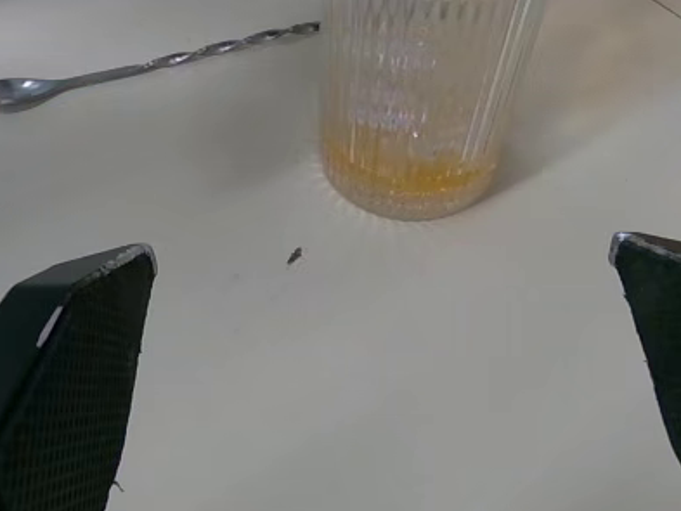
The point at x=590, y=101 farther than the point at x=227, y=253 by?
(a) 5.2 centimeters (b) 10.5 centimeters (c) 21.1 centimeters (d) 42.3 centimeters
a
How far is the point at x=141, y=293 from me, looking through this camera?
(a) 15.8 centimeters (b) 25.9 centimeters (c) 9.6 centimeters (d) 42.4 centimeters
c
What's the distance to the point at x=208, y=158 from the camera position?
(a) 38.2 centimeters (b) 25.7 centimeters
b
